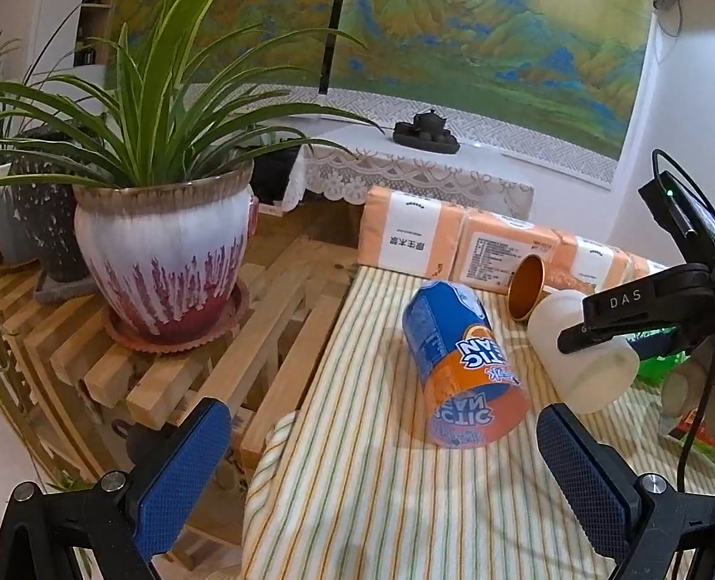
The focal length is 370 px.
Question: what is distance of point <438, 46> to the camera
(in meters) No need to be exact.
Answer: 1.40 m or so.

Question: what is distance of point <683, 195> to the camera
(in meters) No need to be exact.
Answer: 0.16 m or so.

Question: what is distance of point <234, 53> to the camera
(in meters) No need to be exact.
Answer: 1.54 m or so.

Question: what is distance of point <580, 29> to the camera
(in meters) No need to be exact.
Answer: 1.18 m or so.

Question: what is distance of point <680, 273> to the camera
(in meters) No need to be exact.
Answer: 0.14 m or so.

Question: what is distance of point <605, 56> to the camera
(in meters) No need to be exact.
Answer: 1.21 m or so.

